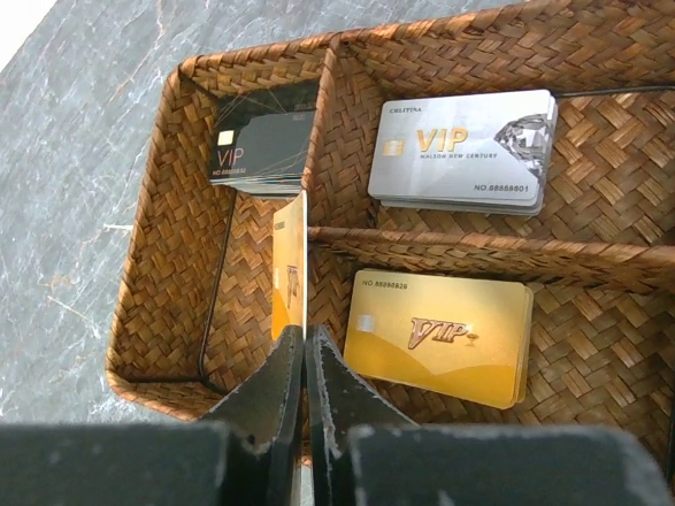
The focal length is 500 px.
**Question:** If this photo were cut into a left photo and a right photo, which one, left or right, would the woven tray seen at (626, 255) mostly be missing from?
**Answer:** left

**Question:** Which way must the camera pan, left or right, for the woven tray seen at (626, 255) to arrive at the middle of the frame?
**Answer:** right

